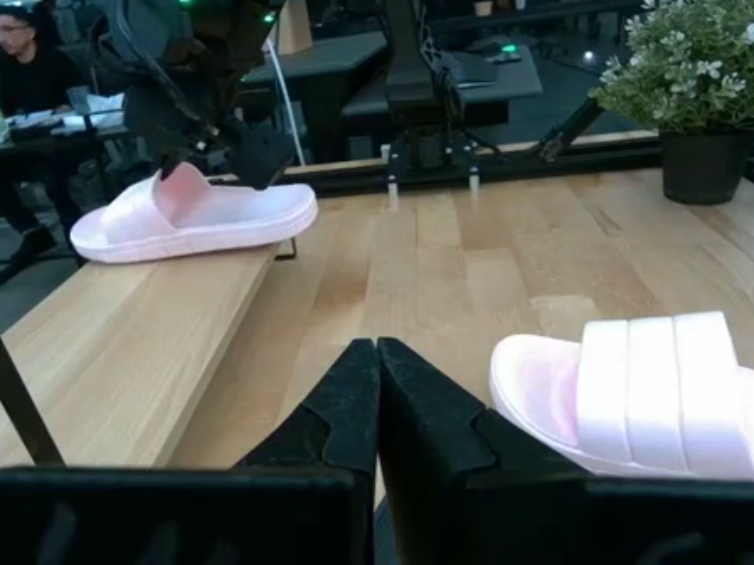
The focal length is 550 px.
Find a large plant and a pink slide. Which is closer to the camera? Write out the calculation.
Large plant: at (738, 51), depth ≈ 47.5 cm
Pink slide: at (177, 217), depth ≈ 52.9 cm
Compare the depths: 47.5 < 52.9
Answer: large plant
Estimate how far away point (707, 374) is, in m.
0.264
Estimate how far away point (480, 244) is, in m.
0.586
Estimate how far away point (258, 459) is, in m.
0.060
